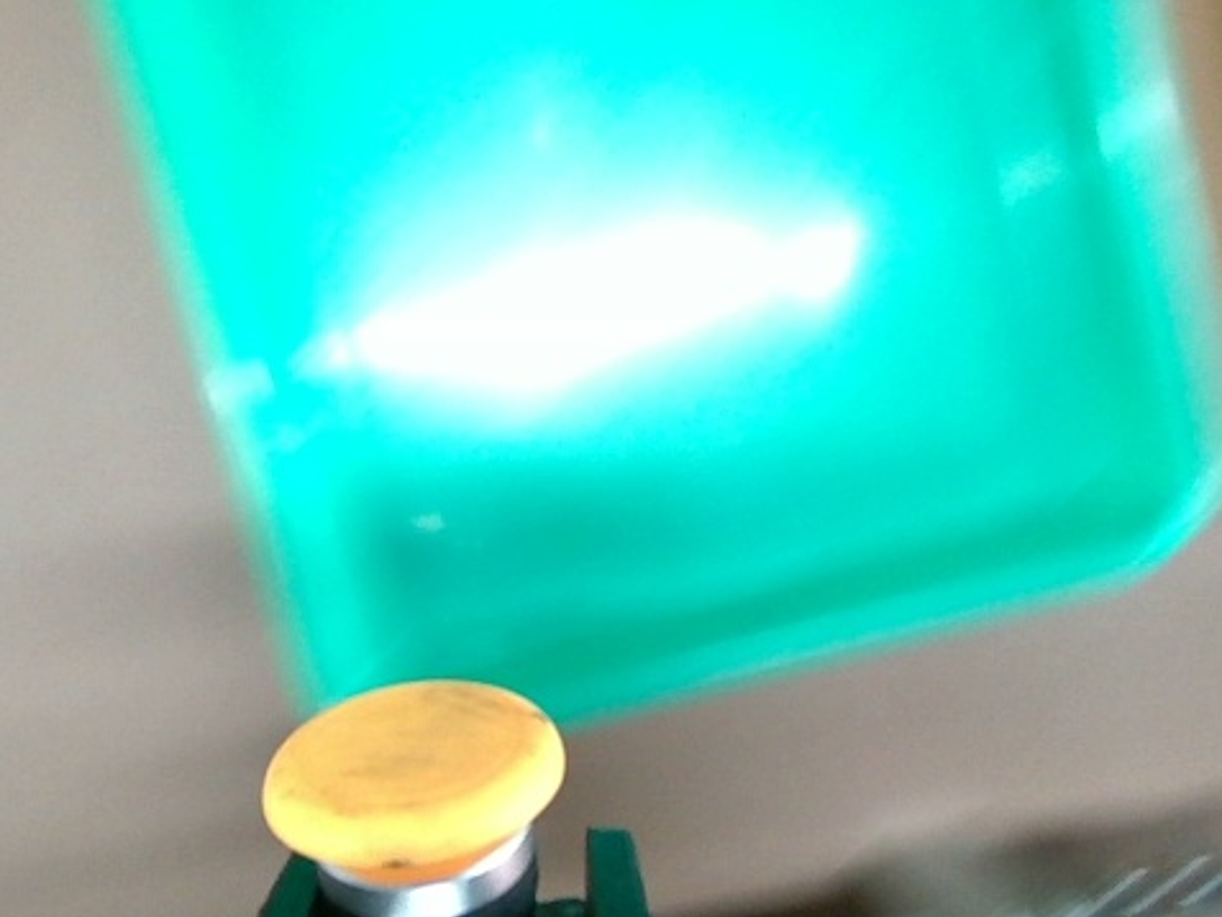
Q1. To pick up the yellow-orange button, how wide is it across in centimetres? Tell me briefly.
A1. About 4 centimetres, judging by the image.

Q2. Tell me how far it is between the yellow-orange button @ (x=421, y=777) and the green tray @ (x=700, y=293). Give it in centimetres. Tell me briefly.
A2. Straight line: 19 centimetres.

